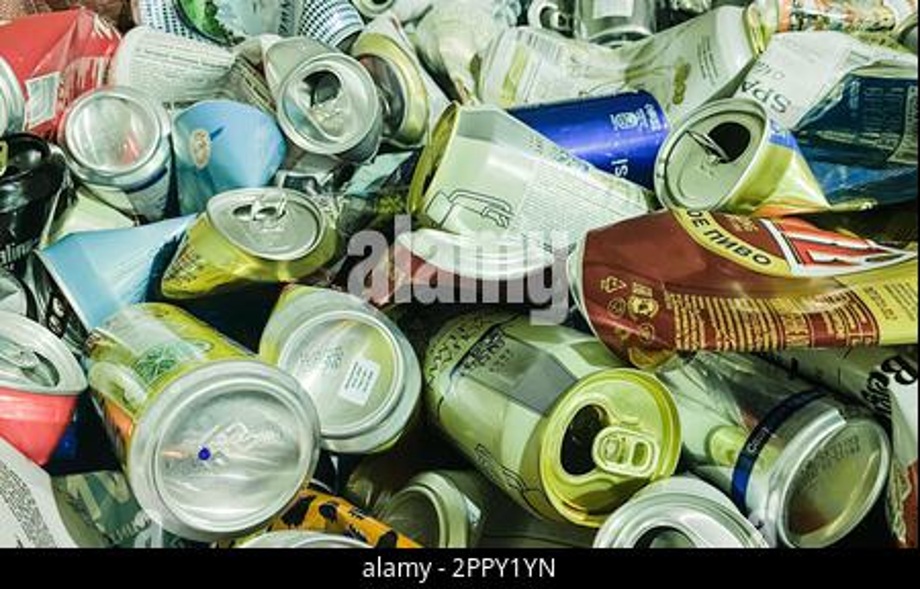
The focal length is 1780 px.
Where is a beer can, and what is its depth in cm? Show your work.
Location: (548, 414)
Edge pixels: (428, 348), (669, 475)
Span in the image = sqrt((669 - 428)^2 + (475 - 348)^2) = 272 px
True span ≈ 10.0 cm
Depth = focal length * true span / span in the image = 1780 * 10.0 / 272 = 65.4 cm
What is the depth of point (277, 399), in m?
0.630
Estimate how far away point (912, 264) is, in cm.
64.6
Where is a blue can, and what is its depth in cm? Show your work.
Location: (606, 131)
Edge pixels: (510, 111), (661, 144)
Span in the image = sqrt((661 - 510)^2 + (144 - 111)^2) = 155 px
True span ≈ 6.6 cm
Depth = focal length * true span / span in the image = 1780 * 6.6 / 155 = 75.8 cm
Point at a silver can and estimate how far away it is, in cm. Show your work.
Location: (779, 446)
Edge pixels: (669, 371), (867, 510)
Span in the image = sqrt((867 - 669)^2 + (510 - 371)^2) = 242 px
True span ≈ 8.9 cm
Depth = focal length * true span / span in the image = 1780 * 8.9 / 242 = 65.5 cm
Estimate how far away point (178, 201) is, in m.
0.811
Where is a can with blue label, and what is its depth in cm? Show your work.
Location: (739, 164)
Edge pixels: (661, 148), (874, 203)
Span in the image = sqrt((874 - 661)^2 + (203 - 148)^2) = 220 px
True span ≈ 8.9 cm
Depth = focal length * true span / span in the image = 1780 * 8.9 / 220 = 72.0 cm
